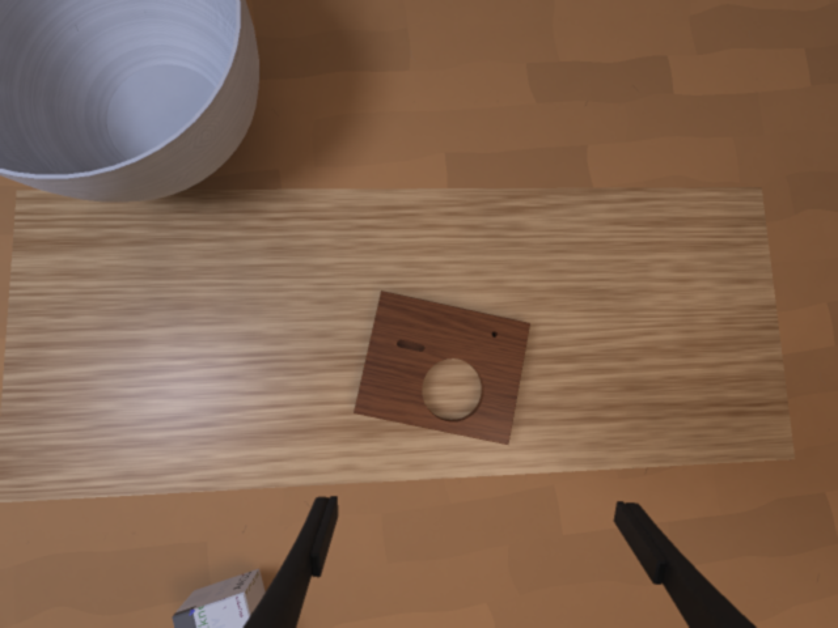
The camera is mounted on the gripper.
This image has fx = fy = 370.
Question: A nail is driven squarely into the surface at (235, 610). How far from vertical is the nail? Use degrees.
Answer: about 0 degrees

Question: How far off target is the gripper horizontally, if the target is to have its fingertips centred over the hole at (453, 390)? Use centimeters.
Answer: about 2.6 cm

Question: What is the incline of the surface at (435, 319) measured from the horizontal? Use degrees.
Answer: about 0 degrees

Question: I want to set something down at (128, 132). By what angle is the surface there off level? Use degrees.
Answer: about 0 degrees

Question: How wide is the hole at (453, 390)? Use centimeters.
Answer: about 4.3 cm

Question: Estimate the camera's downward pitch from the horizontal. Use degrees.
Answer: about 83 degrees

